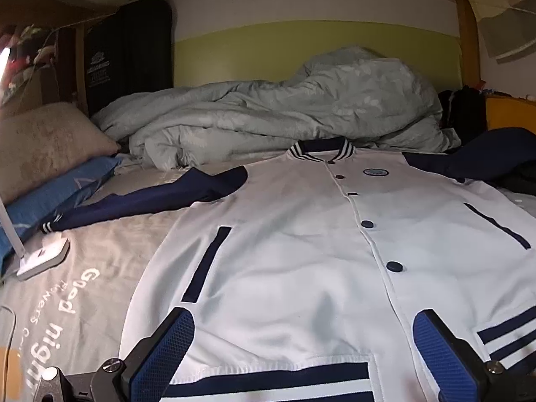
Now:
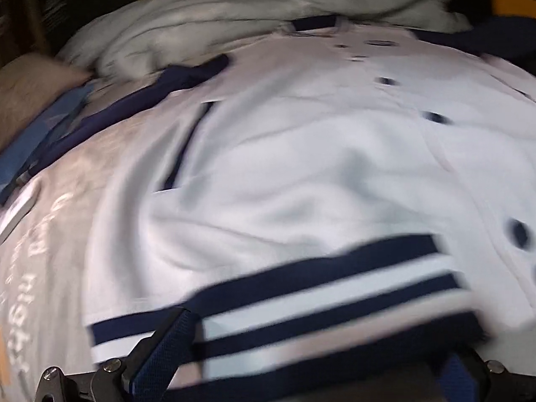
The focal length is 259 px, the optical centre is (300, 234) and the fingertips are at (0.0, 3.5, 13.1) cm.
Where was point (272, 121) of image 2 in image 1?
[271, 259]
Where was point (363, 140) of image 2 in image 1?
[333, 288]
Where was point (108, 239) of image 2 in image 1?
[141, 327]
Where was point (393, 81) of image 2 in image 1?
[373, 224]
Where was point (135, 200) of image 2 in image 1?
[161, 301]
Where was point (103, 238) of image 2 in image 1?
[137, 325]
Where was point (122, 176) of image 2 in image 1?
[153, 279]
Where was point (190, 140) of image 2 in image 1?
[208, 262]
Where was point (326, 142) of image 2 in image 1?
[307, 286]
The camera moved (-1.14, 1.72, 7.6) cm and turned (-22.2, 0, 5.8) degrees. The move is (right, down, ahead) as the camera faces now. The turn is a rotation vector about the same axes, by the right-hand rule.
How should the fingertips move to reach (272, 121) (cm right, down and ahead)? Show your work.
Same point in image 1: (271, 259)
Lens distortion: too large to triangulate
Depth ≈ 21.0 cm
Right of the camera ≈ -2.5 cm
Down from the camera ≈ -9.9 cm
Offset = (right, down, depth) - fingertips = (-2.5, -9.9, 21.0) - (0.0, 3.5, 13.1) = (-2.5, -13.4, 7.9) cm
Would closing now pinch that exact spot? no
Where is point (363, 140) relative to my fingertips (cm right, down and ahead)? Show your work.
Same point in image 1: (333, 288)
Lens distortion: too large to triangulate
Depth ≈ 16.6 cm
Right of the camera ≈ 4.3 cm
Down from the camera ≈ -6.5 cm
Offset = (right, down, depth) - fingertips = (4.3, -6.5, 16.6) - (0.0, 3.5, 13.1) = (4.3, -10.0, 3.5) cm
Would closing now pinch that exact spot? no
